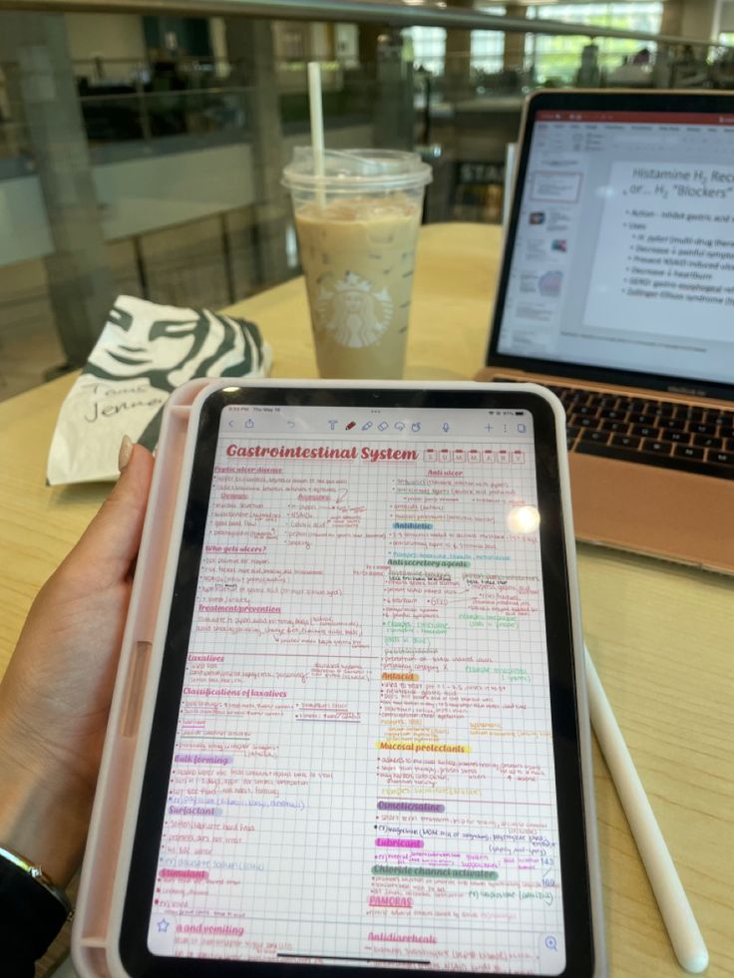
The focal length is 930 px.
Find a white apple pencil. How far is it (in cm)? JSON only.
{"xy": [646, 830], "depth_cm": 32.8}
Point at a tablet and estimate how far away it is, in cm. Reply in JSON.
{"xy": [367, 694], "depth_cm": 33.3}
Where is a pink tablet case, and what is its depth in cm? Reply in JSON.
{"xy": [142, 698], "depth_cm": 33.5}
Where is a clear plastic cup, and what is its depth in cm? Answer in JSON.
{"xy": [359, 254], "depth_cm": 55.9}
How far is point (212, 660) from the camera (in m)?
0.341
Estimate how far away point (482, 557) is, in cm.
35.8
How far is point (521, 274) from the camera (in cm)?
55.7
